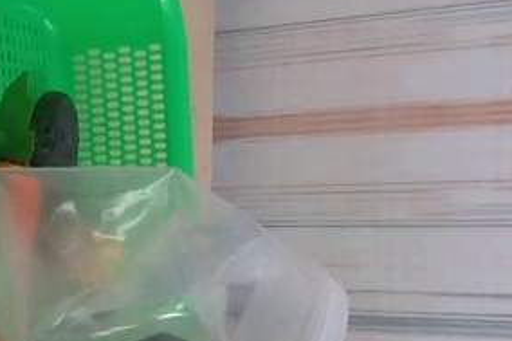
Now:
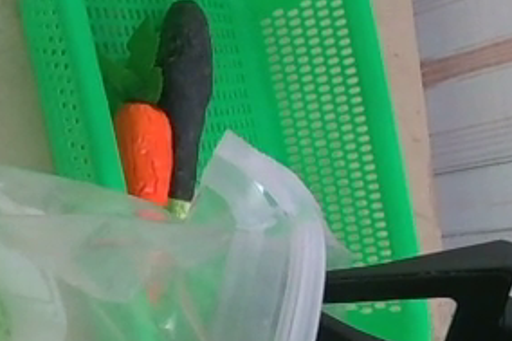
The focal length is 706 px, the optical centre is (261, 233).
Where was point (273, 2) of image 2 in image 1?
[90, 41]
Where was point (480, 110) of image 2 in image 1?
[259, 174]
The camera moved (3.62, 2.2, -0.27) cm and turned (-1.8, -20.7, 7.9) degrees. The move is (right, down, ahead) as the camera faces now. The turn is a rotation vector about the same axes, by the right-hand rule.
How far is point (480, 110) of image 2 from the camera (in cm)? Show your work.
Match in image 1: (259, 174)
Lens distortion: small
Without the rotation = (259, 174) rotated by (1.8, 20.7, -7.9) degrees = (514, 129)
Shift in x = 514 - 480 = 34 px
Pixels from centre = 514 - 261 = 253 px
Depth = (focal length * move right - pixels from centre * move ahead) / shift = (706 * 3.62 - 253 * (-0.27)) / 34 = (2555.72 - (-68.31)) / 34 = 2624.03 / 34 = 77.2 cm
